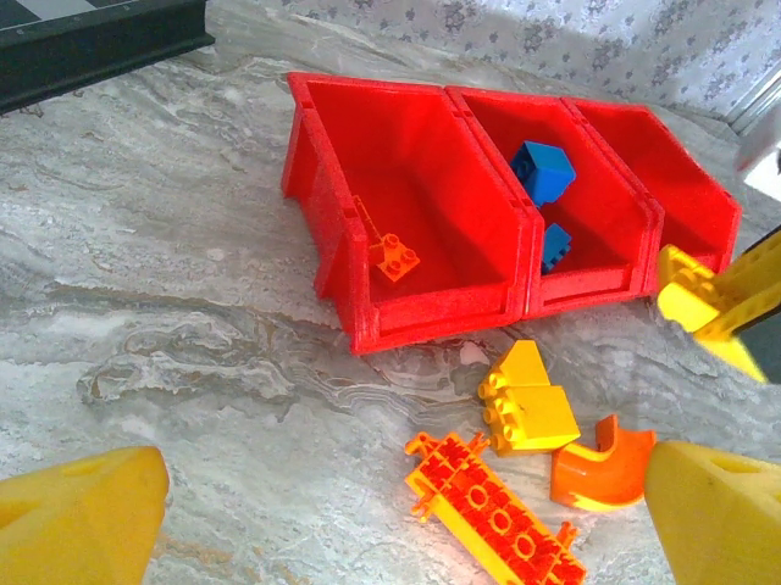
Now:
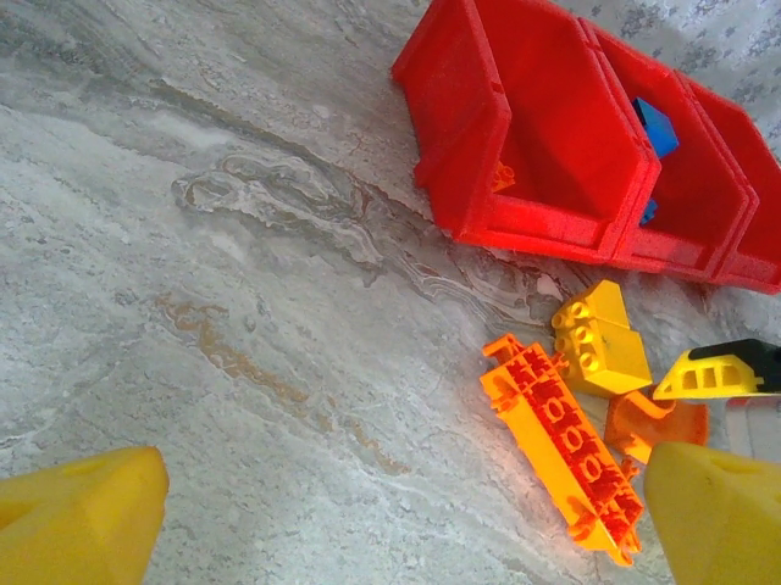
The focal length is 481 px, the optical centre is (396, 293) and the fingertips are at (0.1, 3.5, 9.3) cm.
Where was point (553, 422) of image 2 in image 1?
[478, 509]
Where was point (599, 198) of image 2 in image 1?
[497, 260]
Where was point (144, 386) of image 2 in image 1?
out of view
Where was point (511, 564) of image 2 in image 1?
out of view
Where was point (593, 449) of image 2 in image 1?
[525, 523]
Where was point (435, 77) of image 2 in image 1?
[314, 191]
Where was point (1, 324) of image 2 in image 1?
out of view
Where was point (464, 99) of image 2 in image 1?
[332, 219]
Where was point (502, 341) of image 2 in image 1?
[417, 441]
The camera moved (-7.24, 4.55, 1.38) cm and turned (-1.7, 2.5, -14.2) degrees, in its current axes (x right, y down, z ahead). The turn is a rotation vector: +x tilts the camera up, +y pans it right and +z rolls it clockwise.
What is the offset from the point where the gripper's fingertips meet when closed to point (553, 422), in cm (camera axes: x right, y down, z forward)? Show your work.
Same point in image 1: (478, 509)
Lens distortion: small
With the camera's turn undone = (478, 509) rotated by (1.7, -2.5, 14.2) degrees = (403, 502)
Disparity in x = 403 - 553 = -150 px
Pixels from centre = 403 - 396 = 7 px
Depth = (focal length * move right - pixels from centre * move ahead) / disparity = (481 * (-7.24) - 7 * 1.38) / (-150) = (-3482.44 - 9.66) / (-150) = -3492.1 / (-150) = 23.3 cm
Right of the camera = (x - centre x) * depth / focal length = (553 - 396) * 23.3 / 481 = 7.6 cm
Down from the camera = (y - centre y) * depth / focal length = (422 - 293) * 23.3 / 481 = 6.2 cm
From the fingertips = (right, down, depth) - fingertips = (7.6, 6.2, 23.3) - (0.1, 3.5, 9.3) = (7.5, 2.7, 14.0) cm
Between the fingers? no
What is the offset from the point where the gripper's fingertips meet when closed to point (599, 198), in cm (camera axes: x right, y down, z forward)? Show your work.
Same point in image 1: (497, 260)
Lens distortion: small
With the camera's turn undone = (497, 260) rotated by (1.7, -2.5, 14.2) degrees = (482, 269)
Disparity in x = 482 - 599 = -117 px
Pixels from centre = 482 - 396 = 86 px
Depth = (focal length * move right - pixels from centre * move ahead) / disparity = (481 * (-7.24) - 86 * 1.38) / (-117) = (-3482.44 - 118.68) / (-117) = -3601.12 / (-117) = 30.8 cm
Right of the camera ~ 13.1 cm
Down from the camera ~ -6.2 cm
From the fingertips = (right, down, depth) - fingertips = (13.1, -6.2, 30.8) - (0.1, 3.5, 9.3) = (13.0, -9.7, 21.5) cm
Between the fingers? no
